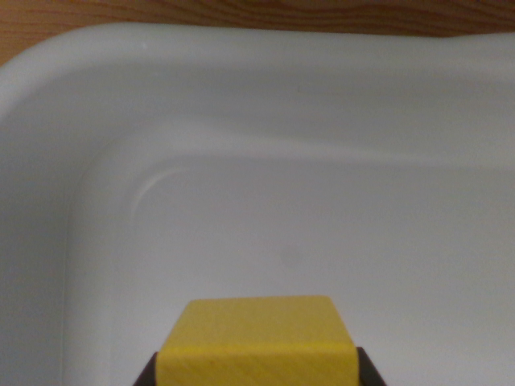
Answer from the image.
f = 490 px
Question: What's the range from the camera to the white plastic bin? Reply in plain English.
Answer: It's roughly 0.331 meters from the lens.

